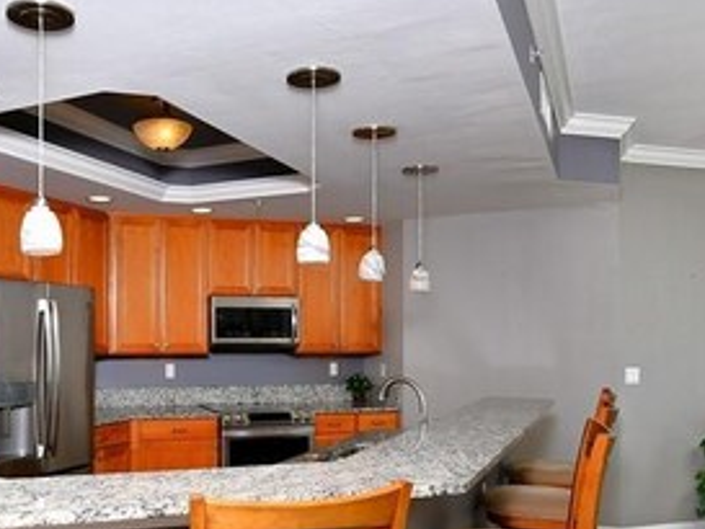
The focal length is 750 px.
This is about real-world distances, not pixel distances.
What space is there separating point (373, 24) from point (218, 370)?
3912 millimetres

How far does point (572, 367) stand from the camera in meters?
5.43

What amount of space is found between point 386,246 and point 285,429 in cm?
173

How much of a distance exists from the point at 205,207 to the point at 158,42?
2792 mm

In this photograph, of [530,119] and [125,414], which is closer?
[530,119]

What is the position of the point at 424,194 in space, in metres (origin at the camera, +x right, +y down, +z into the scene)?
(0.40, -0.40, 4.81)

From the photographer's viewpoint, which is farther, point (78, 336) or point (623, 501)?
point (623, 501)

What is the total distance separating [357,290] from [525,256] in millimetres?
1196

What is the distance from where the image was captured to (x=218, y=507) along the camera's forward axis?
3.90 ft

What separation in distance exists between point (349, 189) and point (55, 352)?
1946 mm

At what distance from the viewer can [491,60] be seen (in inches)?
102

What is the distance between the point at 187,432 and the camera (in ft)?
16.0

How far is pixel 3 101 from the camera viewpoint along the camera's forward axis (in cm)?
269

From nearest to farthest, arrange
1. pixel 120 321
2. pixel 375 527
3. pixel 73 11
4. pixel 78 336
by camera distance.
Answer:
pixel 375 527, pixel 73 11, pixel 78 336, pixel 120 321

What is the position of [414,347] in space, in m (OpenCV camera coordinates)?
(0.42, 0.63, 5.76)

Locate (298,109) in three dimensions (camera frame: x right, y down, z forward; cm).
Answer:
(-23, -59, 302)

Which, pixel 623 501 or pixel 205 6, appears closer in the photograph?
pixel 205 6

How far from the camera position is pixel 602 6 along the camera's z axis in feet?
10.4

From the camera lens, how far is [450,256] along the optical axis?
5740 millimetres

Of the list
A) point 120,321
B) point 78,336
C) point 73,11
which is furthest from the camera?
point 120,321

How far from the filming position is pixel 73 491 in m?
1.53

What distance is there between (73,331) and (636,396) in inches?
147

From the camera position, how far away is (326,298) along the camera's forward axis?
5.73 m
